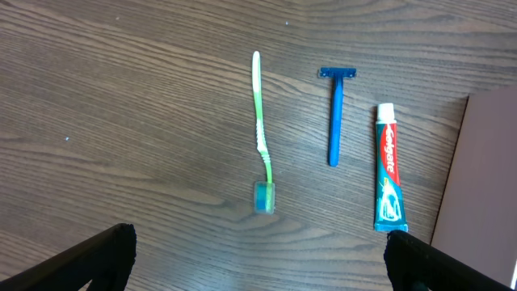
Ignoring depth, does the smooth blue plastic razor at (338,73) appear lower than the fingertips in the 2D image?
No.
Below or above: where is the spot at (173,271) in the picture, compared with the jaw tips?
Below.
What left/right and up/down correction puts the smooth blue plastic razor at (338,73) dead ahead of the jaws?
Right 9.0 cm / up 1.5 cm.
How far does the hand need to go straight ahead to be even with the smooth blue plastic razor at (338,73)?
23.5 cm.
